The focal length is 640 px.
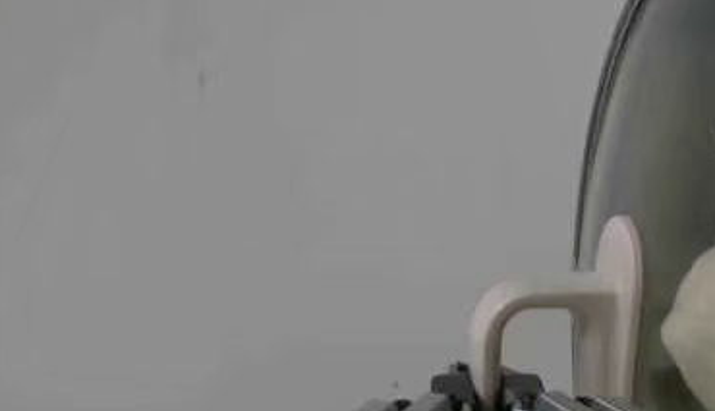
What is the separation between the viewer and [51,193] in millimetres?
505

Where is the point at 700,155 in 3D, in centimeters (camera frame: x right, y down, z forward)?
(15.6, -2.3, 27.2)

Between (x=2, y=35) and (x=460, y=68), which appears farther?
(x=2, y=35)

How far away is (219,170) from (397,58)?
15.4 centimetres

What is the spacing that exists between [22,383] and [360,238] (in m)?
0.282

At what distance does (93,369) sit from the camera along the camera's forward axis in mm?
508

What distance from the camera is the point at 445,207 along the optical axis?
471 millimetres

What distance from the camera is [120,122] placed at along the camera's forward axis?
49.5cm

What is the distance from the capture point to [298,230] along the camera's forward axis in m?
0.483

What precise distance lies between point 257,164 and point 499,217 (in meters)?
0.182

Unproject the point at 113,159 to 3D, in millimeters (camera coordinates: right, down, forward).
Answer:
(-177, -33, 497)

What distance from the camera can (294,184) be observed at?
0.481 metres

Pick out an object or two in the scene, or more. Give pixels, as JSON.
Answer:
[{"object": "clear glass cover", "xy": [696, 83]}]

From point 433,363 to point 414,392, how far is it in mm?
28

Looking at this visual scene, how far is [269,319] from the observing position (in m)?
0.490

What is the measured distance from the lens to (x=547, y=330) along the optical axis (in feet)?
1.543

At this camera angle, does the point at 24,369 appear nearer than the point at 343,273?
No
